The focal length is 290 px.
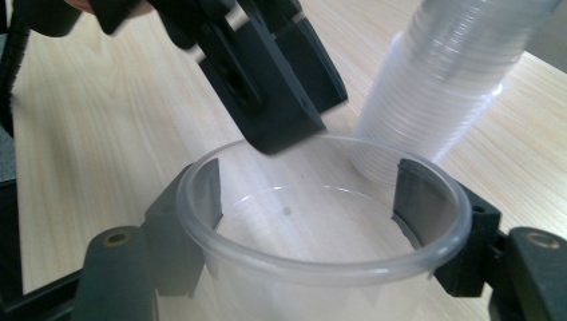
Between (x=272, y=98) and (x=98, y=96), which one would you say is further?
(x=98, y=96)

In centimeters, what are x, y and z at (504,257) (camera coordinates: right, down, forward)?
(5.2, 2.3, 6.8)

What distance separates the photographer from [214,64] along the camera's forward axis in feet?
0.29

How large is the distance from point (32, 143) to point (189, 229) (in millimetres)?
217

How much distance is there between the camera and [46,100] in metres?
0.24

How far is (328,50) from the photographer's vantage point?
34.9cm

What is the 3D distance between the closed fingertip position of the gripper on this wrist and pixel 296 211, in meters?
0.10

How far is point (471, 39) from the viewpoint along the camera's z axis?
14.1 cm

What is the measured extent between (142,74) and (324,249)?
0.23 meters

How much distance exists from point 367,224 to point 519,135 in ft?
0.70

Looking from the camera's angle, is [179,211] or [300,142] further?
[300,142]

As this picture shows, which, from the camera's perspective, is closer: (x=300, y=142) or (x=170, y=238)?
(x=170, y=238)

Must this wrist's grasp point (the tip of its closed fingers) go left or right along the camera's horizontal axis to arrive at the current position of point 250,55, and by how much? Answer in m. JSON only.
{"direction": "left", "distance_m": 0.018}

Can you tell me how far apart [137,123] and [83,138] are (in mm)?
39

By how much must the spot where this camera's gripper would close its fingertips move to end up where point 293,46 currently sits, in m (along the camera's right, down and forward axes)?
(-0.004, -0.054, 0.009)

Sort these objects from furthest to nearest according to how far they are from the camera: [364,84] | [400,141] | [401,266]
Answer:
[364,84]
[400,141]
[401,266]

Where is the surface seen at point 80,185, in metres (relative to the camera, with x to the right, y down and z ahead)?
(-0.138, 0.017, 0.197)

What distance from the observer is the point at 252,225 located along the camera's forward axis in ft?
0.63

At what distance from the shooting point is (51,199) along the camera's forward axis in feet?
0.62

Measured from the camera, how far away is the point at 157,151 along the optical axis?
0.22 meters

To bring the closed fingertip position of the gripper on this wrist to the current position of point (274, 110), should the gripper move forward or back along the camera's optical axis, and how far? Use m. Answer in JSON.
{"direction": "back", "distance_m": 0.024}

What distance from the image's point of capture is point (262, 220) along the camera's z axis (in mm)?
197

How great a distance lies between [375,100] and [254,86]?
0.14 metres

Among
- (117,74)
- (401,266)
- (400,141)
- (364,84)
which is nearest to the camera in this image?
(401,266)

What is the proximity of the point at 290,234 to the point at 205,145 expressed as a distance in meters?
0.10

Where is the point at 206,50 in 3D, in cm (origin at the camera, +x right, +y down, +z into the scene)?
(-2.2, -3.2, 8.5)

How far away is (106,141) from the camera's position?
0.22 metres
